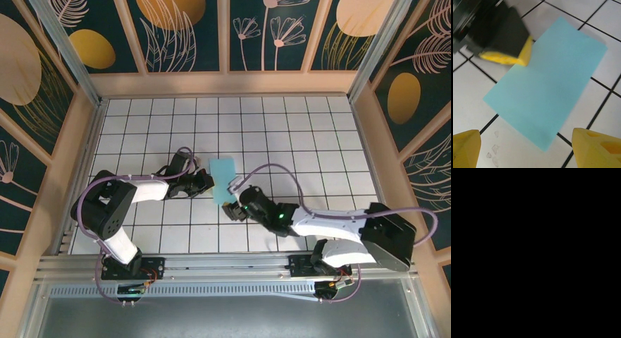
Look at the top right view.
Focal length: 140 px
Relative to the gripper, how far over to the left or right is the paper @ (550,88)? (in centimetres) right 3.8
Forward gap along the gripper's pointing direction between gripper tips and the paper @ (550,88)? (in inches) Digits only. 4.3
